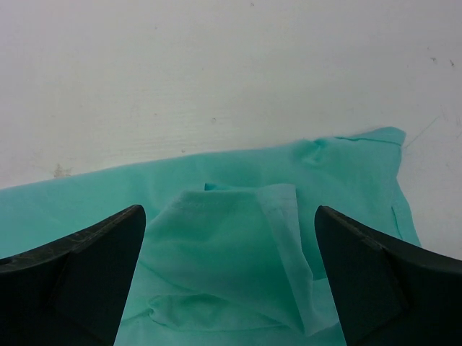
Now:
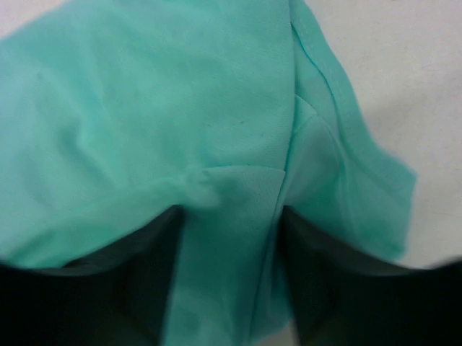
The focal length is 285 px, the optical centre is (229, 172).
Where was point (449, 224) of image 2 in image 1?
out of view
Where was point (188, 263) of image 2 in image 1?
out of view
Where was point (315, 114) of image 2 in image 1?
hidden
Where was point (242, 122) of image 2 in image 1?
hidden
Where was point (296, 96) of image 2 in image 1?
hidden
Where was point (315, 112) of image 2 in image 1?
hidden
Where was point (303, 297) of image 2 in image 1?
on the gripper
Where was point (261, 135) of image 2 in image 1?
hidden
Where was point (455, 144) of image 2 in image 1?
out of view
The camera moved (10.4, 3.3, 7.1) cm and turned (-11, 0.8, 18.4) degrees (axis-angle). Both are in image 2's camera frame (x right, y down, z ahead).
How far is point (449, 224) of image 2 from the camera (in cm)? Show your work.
Match in image 1: out of view, so can't triangulate
Depth ~ 14.6 cm
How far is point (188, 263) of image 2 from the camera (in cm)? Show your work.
Match in image 1: out of view, so can't triangulate
Depth ~ 14.6 cm
